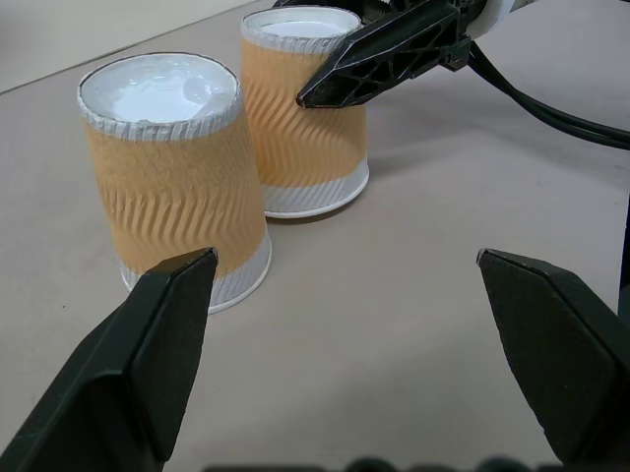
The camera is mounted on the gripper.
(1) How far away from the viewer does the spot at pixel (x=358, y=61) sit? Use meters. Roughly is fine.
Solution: About 0.15 meters.
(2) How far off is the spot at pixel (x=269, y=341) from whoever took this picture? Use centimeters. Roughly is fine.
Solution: Roughly 16 centimeters from the viewpoint.
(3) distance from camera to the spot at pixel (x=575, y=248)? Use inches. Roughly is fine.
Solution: Estimated at 8 inches.
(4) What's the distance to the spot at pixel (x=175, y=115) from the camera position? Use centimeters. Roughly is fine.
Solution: 13 centimeters.
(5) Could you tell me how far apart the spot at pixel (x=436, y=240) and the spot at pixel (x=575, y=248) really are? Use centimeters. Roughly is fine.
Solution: About 8 centimeters apart.
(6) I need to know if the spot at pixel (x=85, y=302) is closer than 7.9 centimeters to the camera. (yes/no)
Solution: no
